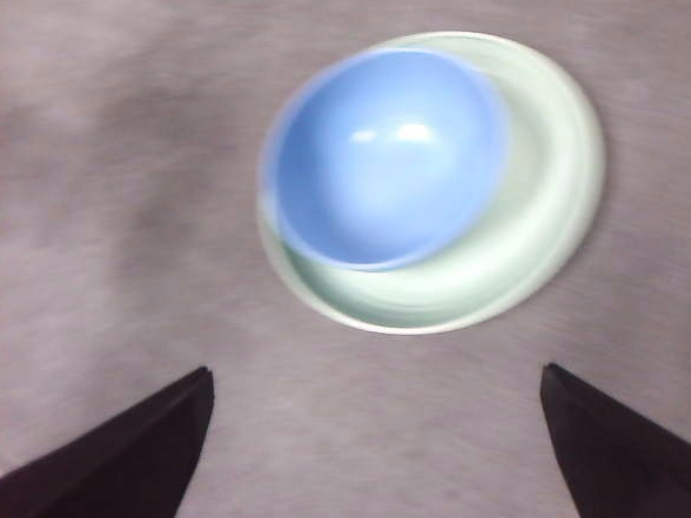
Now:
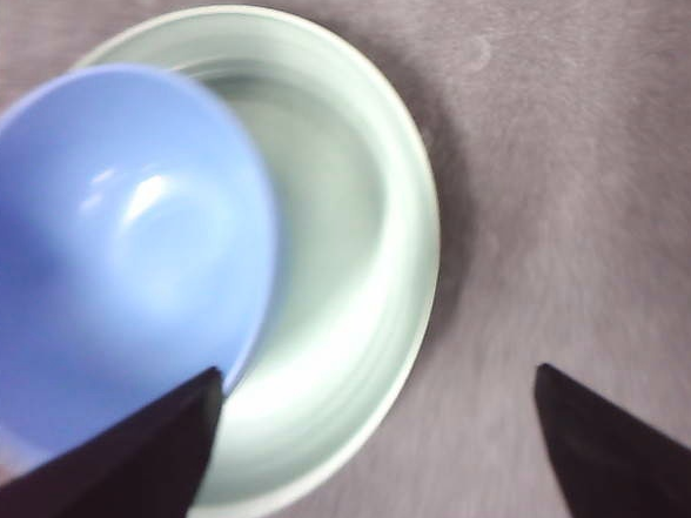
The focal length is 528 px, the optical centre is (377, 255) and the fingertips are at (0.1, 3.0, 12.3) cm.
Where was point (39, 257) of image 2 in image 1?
[313, 160]
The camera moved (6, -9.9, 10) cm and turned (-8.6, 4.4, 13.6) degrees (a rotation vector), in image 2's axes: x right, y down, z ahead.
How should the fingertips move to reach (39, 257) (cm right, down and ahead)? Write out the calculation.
Same point in image 1: (313, 160)
Lens distortion: small
With the camera's turn undone = (313, 160) rotated by (8.6, -4.4, -13.6) degrees = (237, 98)
Parallax in x = 237 − 39 = 198 px
Pixels from centre = 237 − 377 = -140 px
Depth = (focal length × move right − pixels from centre × move ahead) / parallax = (528 × 6 − (-140) × 10) / 198 = (3168 − (-1400)) / 198 = 4568 / 198 = 23.1 cm
Right of the camera ≈ -14.6 cm
Down from the camera ≈ 0.1 cm
Offset = (right, down, depth) − fingertips = (-14.6, 0.1, 23.1) − (0.1, 3.0, 12.3) = (-14.7, -2.9, 10.8) cm
Between the fingers? no
